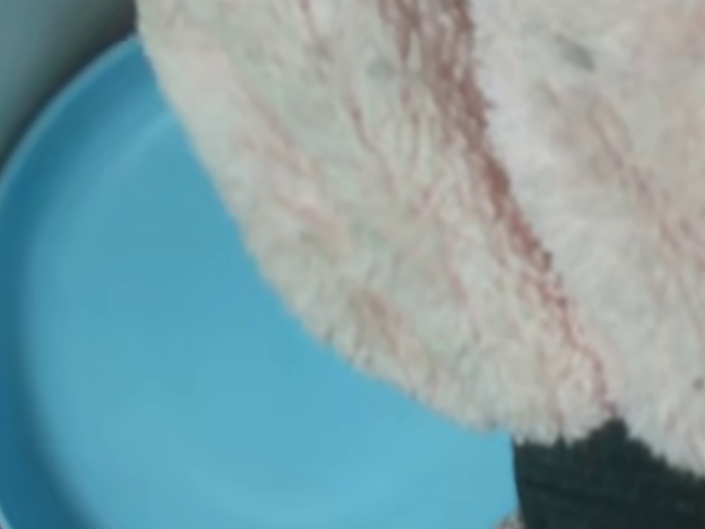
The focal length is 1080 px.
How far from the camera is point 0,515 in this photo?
33.0 cm

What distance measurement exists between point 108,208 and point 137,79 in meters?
0.04

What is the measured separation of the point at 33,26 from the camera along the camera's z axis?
0.37 metres

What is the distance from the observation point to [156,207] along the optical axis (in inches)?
14.56

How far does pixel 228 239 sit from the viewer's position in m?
0.36

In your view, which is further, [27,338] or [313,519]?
[27,338]

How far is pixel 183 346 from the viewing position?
357mm

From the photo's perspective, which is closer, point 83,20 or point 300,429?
point 300,429

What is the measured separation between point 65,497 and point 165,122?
130mm

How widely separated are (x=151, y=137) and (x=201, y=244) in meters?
0.04

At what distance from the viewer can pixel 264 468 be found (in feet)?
1.12

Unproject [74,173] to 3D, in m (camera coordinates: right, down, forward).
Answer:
(-0.096, -0.032, 0.379)

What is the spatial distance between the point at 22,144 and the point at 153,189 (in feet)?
0.15

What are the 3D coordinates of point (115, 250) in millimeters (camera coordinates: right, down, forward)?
(-81, -5, 372)

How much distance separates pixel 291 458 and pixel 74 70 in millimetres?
165

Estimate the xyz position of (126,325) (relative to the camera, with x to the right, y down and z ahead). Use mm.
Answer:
(-76, 21, 365)

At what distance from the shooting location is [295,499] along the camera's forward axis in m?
0.34

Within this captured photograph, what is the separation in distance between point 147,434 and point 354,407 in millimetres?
71

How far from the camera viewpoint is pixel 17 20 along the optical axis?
366 millimetres

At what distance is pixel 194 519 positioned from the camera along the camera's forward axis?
13.46 inches
